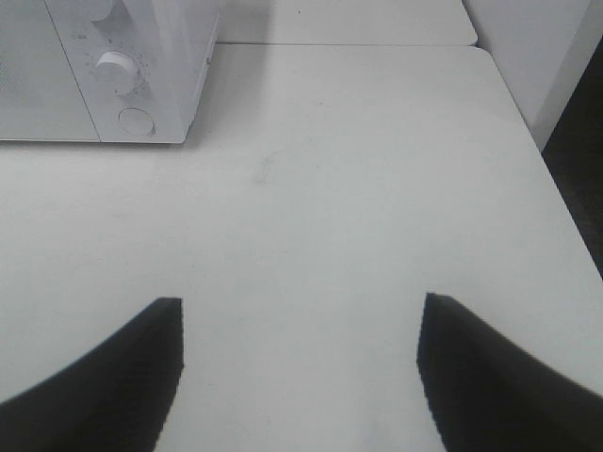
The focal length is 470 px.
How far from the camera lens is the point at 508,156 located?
54.6 cm

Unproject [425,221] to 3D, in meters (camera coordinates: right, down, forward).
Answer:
(0.125, 0.015, 0.476)

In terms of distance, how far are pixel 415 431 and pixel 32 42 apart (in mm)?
463

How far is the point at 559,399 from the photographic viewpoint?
0.239ft

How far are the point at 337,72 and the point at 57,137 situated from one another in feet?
1.196

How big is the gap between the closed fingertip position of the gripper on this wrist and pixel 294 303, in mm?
295

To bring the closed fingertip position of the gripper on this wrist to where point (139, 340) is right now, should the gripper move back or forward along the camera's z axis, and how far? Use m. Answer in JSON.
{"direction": "back", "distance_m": 0.028}

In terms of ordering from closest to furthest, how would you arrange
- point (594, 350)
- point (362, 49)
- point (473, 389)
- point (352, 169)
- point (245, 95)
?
point (473, 389)
point (594, 350)
point (352, 169)
point (245, 95)
point (362, 49)

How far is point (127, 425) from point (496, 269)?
412mm

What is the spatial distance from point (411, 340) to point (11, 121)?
45.9cm

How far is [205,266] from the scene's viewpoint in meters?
0.435

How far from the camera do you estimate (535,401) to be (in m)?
0.072

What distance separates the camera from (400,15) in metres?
0.769

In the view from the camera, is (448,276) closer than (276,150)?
Yes

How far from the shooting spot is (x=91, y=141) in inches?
20.60

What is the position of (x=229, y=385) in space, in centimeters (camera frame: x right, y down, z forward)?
(-5.6, 13.7, 36.3)

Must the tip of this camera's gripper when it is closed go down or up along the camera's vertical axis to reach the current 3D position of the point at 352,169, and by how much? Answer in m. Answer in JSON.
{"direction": "up", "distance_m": 0.073}

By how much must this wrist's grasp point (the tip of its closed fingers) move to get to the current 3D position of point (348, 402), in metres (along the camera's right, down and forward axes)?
(0.035, 0.115, 0.234)

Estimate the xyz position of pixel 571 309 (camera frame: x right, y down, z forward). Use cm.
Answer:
(23.3, 8.8, 41.1)

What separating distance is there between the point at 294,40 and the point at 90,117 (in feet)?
1.113

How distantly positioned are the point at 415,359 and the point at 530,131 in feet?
1.194

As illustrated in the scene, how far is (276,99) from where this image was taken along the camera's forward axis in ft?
2.009

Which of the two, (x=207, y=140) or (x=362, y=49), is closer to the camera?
(x=207, y=140)

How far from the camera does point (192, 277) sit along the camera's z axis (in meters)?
0.428

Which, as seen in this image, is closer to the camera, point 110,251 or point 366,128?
point 110,251

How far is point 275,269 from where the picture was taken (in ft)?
1.422

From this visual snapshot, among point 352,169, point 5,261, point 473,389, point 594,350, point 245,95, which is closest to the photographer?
point 473,389
